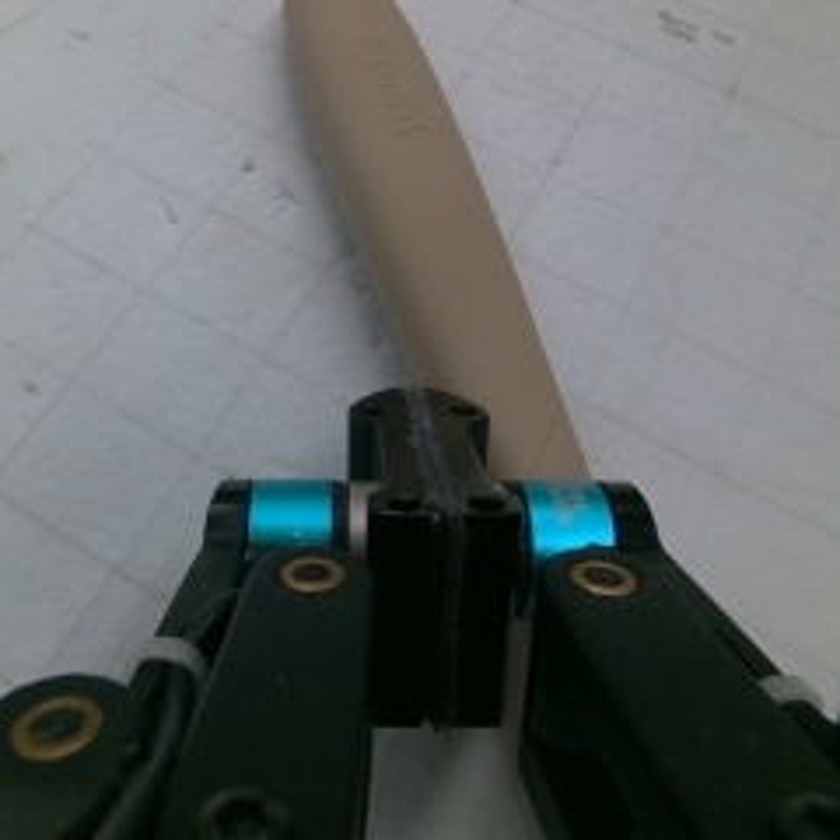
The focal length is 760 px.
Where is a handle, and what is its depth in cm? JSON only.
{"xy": [432, 211], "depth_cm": 10.2}
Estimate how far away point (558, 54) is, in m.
0.153
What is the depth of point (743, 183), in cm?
14.1
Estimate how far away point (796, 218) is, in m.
0.138
